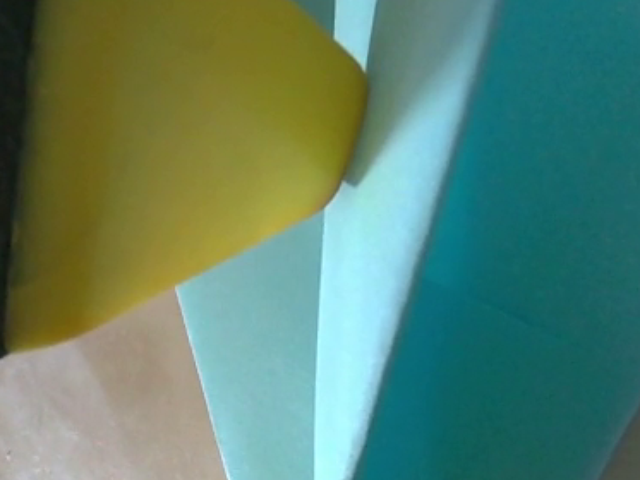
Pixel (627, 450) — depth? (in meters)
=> ~0.08 m
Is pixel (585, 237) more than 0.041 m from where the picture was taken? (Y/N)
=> Y
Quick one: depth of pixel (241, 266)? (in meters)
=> ~0.11 m
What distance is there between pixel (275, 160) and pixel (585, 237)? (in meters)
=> ~0.04 m
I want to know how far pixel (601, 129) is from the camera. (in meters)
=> ~0.08 m
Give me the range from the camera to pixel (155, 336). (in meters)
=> ~0.12 m
